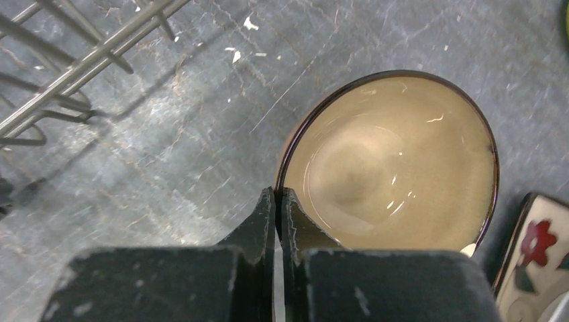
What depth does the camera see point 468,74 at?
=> Looks like 23.2 cm.
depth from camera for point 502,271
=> Depth: 21.8 cm.
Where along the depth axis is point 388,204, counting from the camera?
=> Somewhere near 18.6 cm.
